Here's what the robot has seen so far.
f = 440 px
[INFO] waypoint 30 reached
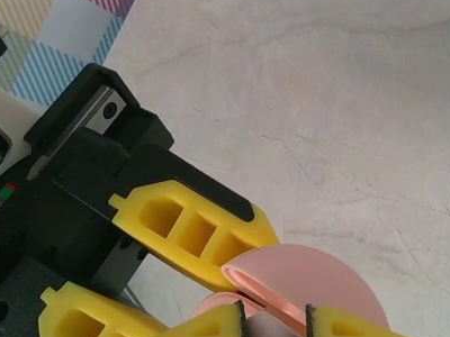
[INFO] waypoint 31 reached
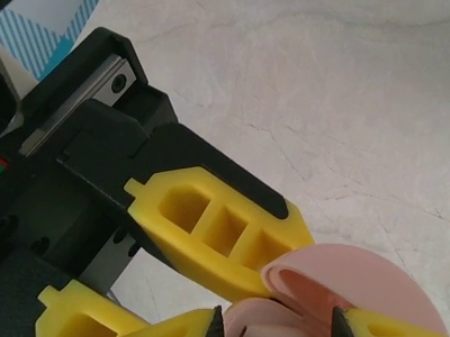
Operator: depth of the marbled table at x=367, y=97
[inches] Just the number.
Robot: 13.8
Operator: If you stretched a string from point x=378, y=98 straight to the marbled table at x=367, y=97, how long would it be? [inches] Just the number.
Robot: 0.4
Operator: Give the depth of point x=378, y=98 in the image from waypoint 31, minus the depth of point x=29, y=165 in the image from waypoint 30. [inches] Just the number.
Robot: 8.2
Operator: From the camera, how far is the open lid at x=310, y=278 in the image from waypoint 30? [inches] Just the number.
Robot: 4.0
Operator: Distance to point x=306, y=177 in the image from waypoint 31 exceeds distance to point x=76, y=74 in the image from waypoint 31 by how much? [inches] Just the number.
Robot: 9.7
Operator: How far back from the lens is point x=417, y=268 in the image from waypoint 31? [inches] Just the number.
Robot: 11.8
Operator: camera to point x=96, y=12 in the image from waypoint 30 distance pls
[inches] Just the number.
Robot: 27.2
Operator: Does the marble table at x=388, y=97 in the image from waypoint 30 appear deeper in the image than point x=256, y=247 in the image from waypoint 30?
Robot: Yes.
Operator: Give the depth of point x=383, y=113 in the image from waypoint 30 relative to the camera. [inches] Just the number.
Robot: 13.7
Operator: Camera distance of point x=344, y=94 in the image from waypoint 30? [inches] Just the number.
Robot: 14.9
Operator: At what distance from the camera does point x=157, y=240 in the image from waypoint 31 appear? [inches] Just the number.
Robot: 4.3
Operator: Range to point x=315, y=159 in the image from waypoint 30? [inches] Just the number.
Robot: 15.1
